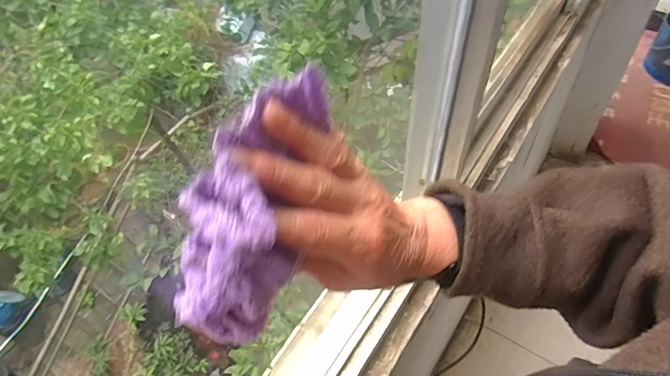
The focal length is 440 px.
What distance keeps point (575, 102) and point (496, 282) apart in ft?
5.45

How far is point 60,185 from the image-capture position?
7.090 ft

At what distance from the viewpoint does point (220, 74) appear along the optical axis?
2.24 metres

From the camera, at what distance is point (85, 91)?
6.768ft

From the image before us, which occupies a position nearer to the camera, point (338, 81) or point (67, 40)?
point (338, 81)

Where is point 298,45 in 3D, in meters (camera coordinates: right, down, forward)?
(-0.135, -0.530, 1.646)

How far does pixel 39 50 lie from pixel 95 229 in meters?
0.93

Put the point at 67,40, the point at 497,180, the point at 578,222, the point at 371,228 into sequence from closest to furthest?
the point at 371,228 → the point at 578,222 → the point at 497,180 → the point at 67,40

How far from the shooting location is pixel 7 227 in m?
2.08

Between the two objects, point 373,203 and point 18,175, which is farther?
point 18,175

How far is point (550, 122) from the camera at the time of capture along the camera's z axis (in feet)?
5.43

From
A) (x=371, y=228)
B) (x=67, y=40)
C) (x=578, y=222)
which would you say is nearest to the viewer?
(x=371, y=228)

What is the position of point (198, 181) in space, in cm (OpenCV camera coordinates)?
(-5.6, -0.3, 18.2)

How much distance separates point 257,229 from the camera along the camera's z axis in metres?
0.17

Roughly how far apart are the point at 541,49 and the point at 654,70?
1.90 meters

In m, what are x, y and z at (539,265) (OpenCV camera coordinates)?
(0.135, 0.051, 0.292)

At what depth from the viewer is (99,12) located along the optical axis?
2.41 metres

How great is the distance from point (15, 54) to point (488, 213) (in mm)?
2758

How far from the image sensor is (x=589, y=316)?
0.33 m

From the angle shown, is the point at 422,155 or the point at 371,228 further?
the point at 422,155

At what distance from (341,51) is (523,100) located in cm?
150.7

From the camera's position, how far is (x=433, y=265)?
28.8 cm

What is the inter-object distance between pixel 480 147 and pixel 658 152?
1.60 meters
